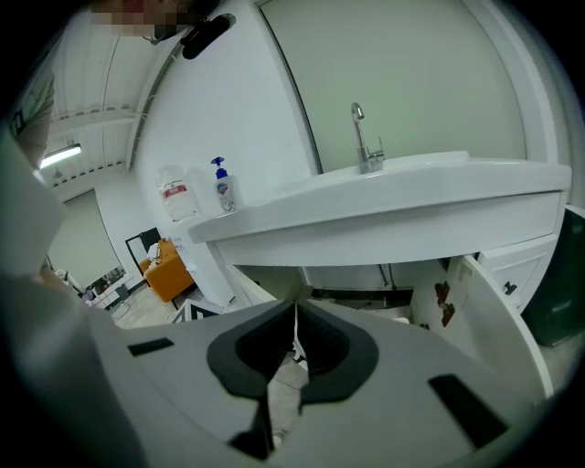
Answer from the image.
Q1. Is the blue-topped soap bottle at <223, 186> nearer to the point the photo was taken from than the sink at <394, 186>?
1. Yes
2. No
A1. 2

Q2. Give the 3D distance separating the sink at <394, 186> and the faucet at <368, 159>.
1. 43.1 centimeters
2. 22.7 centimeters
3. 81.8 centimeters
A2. 1

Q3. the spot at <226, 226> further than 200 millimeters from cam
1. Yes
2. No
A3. 1

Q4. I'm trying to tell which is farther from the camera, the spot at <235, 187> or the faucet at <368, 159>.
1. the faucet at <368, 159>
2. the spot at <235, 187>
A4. 1

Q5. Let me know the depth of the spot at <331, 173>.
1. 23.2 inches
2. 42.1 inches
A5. 1

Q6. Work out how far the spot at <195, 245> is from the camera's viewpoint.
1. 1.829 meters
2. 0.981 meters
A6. 2

